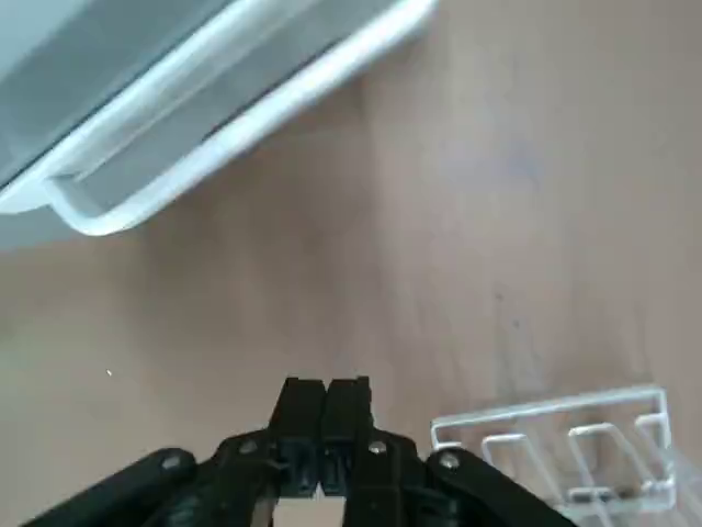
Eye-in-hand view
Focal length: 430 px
Looking at this photo, what's the depth of the pale bar handle at (236, 127) in meters? Tell me briefly.
=> About 0.150 m from the camera.
Give me the range from the camera to pixel (666, 266). (Unit: meters) Tell me briefly.
=> Approximately 0.390 m.
depth from camera for pixel (64, 148)
(Unit: meters) Tell me briefly.
=> Close to 0.151 m.
Give me the depth of pixel (161, 342). (Unit: meters) Tell me briefly.
=> Looks like 0.472 m.
Guess how far pixel (629, 220) is from the lens. (Unit: meters) Answer in a sentence.
=> I'd estimate 0.385 m.
Could you work out the distance between pixel (437, 94) and the pale bar handle at (236, 127) in meters? Answer in a sentence.
=> It comes to 0.279 m.
